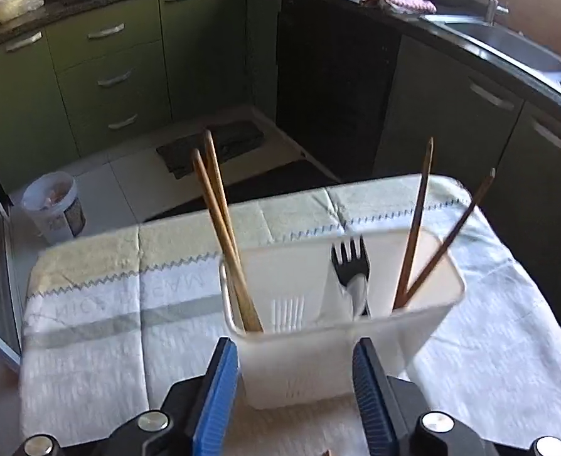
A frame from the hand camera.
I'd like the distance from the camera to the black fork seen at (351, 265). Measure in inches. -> Roughly 10.4 inches
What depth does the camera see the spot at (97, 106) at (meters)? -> Roughly 1.499 meters
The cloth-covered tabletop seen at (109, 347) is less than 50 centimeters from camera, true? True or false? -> True
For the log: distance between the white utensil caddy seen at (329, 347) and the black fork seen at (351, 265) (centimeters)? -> Roughly 6.6 centimeters
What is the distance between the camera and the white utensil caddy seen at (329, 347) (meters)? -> Roughly 0.219 meters
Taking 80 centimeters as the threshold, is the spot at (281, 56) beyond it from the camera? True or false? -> True
